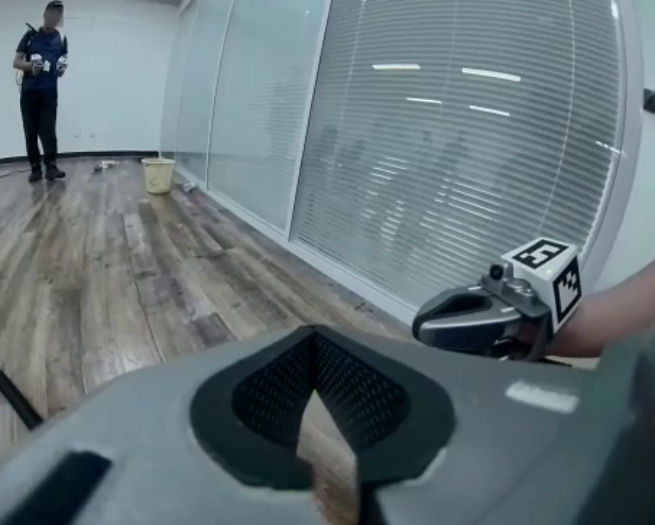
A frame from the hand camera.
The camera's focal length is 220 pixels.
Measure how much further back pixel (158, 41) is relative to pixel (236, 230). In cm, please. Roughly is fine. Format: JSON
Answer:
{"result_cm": 52}
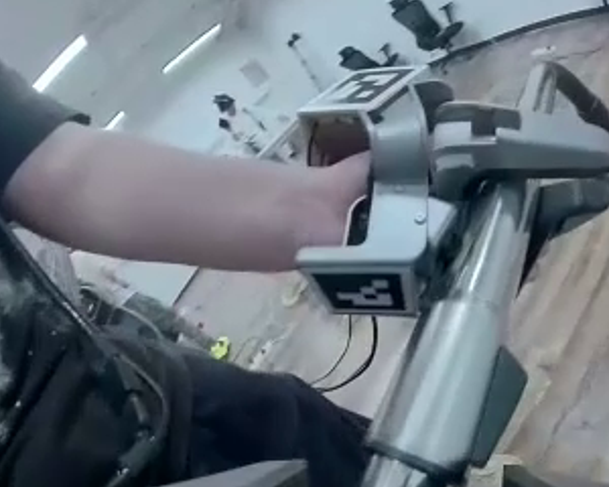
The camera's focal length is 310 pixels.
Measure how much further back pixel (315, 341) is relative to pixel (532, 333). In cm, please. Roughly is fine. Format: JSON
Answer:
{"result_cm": 90}
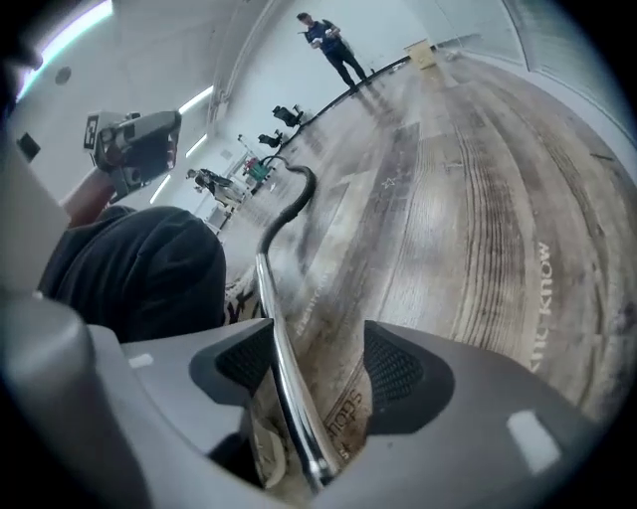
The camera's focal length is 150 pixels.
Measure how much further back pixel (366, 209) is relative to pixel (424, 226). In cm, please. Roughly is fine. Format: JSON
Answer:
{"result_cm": 12}
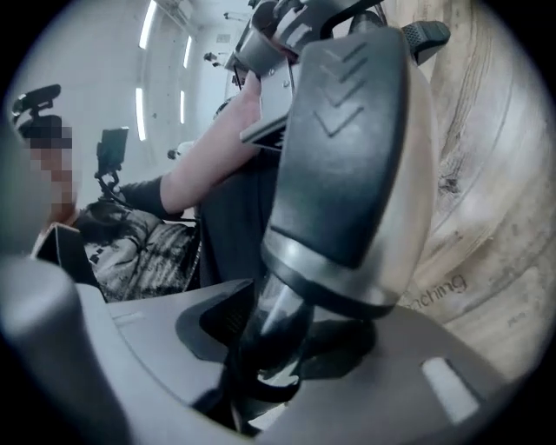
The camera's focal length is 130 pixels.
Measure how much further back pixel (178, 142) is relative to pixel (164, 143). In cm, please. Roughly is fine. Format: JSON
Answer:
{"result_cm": 64}
